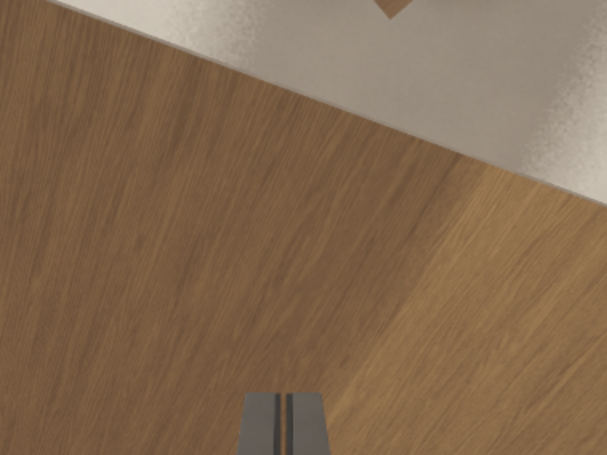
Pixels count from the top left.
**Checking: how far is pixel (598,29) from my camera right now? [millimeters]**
230

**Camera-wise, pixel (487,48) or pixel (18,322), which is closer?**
pixel (487,48)

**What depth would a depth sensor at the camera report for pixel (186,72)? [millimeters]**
987

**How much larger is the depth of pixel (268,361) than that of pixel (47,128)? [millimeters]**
256

